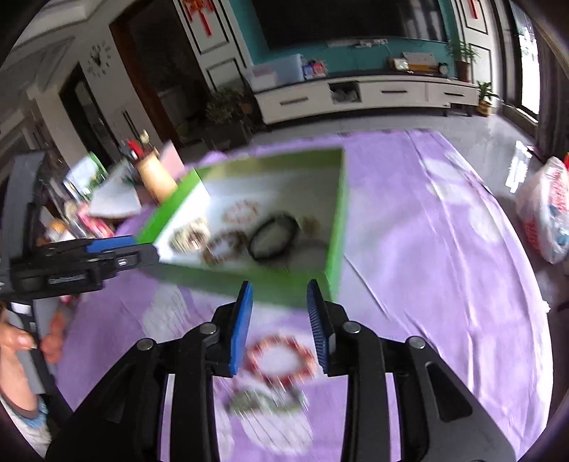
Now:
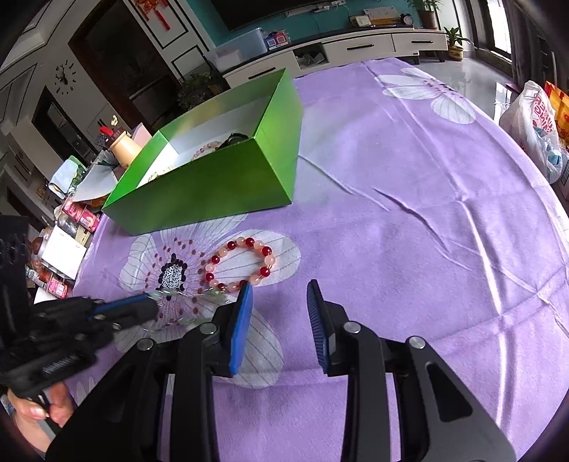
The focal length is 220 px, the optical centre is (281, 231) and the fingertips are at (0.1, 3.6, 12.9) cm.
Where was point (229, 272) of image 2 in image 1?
[272, 365]
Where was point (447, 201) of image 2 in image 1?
[458, 330]
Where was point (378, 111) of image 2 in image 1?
[422, 217]
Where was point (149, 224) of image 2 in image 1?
[178, 277]
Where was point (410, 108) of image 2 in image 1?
[451, 218]
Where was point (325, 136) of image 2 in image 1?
[371, 238]
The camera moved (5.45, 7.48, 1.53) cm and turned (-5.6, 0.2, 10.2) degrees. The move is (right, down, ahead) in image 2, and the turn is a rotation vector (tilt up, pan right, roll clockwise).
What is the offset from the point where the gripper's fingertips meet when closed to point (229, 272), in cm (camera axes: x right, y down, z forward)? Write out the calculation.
Same point in image 1: (272, 365)
Lens distortion: too large to triangulate
Depth ≈ 17.9 cm
Right of the camera ≈ -4.4 cm
Down from the camera ≈ 3.4 cm
From the fingertips = (right, down, depth) − fingertips = (-4.4, 3.4, 17.9) − (0.1, 3.6, 12.9) = (-4.5, -0.2, 5.0) cm
Between the fingers? no
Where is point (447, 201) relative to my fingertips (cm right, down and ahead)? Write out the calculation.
Same point in image 1: (458, 330)
Lens distortion: too large to triangulate
Depth ≈ 13.2 cm
Right of the camera ≈ 12.8 cm
Down from the camera ≈ -2.3 cm
From the fingertips = (right, down, depth) − fingertips = (12.8, -2.3, 13.2) − (0.1, 3.6, 12.9) = (12.7, -5.9, 0.3) cm
Between the fingers? no
